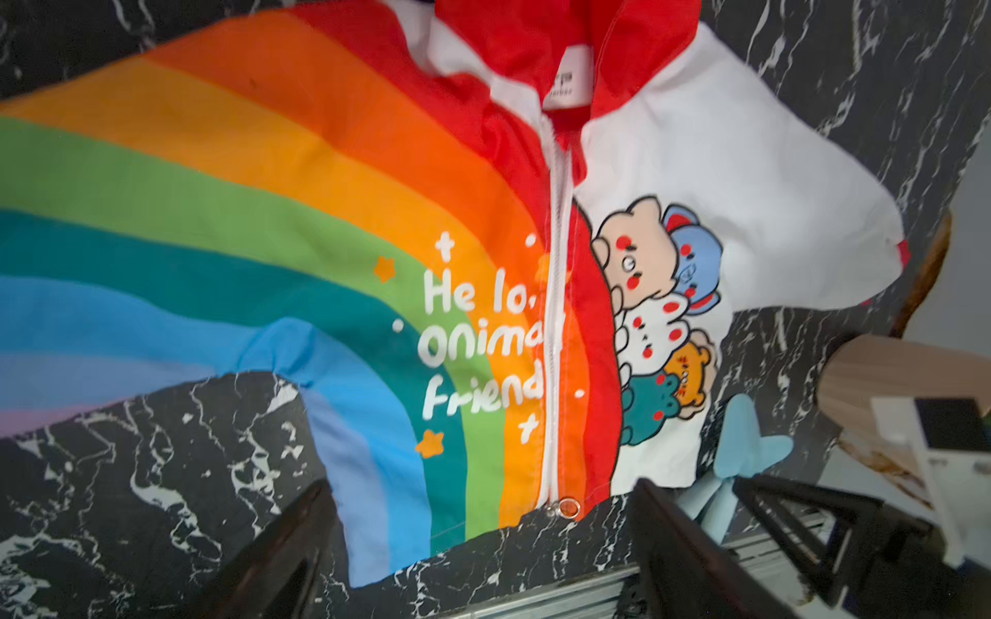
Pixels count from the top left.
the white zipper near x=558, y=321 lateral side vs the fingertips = Right.
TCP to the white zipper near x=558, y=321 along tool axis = 6.6 inches.
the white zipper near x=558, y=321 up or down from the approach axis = Down.
